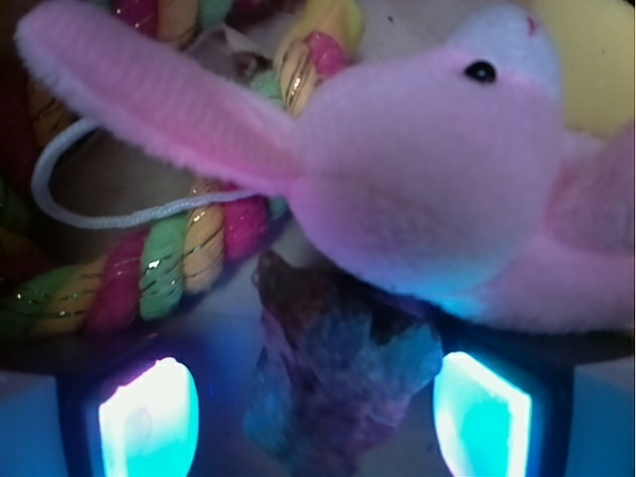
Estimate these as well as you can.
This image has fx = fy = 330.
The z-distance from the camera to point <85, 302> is 6 centimeters.
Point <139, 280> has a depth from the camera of 6 centimeters.
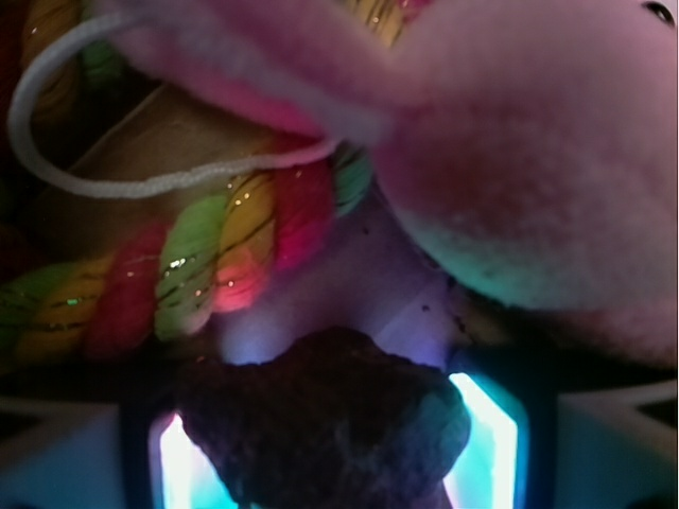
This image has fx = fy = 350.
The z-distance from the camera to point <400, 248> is 7 centimeters.
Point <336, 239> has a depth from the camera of 7 centimeters.
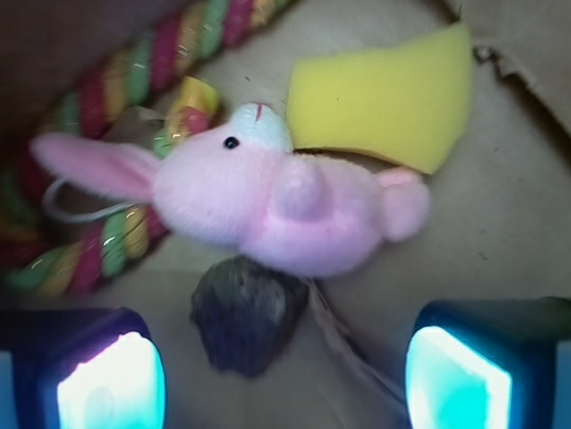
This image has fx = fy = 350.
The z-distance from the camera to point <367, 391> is 13 centimeters.
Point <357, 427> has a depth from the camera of 13 centimeters.
